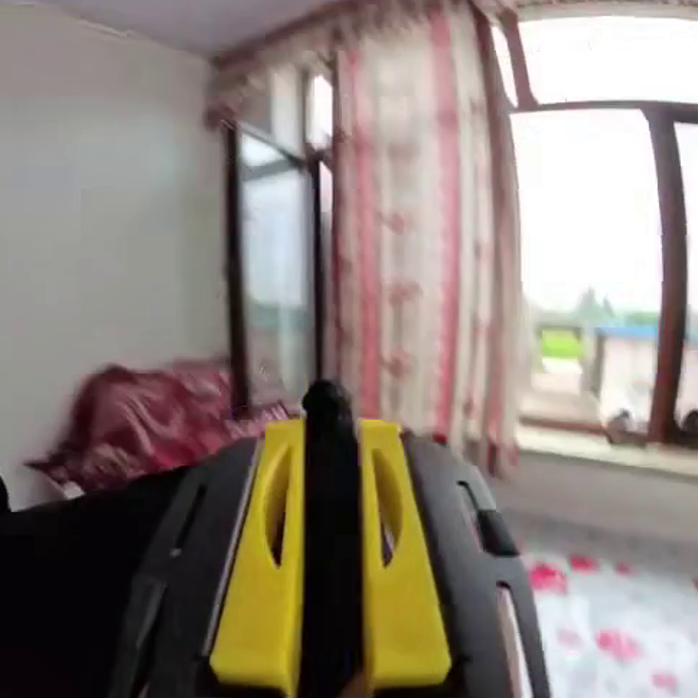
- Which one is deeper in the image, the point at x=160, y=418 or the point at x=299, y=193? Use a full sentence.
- Comparing how far the point at x=299, y=193 and the point at x=160, y=418 are from the camera, the farther is the point at x=299, y=193.
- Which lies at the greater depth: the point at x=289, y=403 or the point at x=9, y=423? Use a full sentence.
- Between the point at x=9, y=423 and the point at x=289, y=403, the one that lies farther from the camera is the point at x=289, y=403.
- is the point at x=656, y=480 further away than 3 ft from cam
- Yes.
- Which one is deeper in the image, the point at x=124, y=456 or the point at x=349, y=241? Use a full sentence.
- Seen from the camera, of the point at x=349, y=241 and the point at x=124, y=456 the further one is the point at x=349, y=241.
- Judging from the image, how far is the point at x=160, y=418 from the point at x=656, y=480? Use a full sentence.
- The real-world distance between the point at x=160, y=418 and the point at x=656, y=480 is approximately 7.5 ft.
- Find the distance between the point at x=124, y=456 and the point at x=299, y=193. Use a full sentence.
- The vector from the point at x=124, y=456 to the point at x=299, y=193 has a length of 6.2 ft.
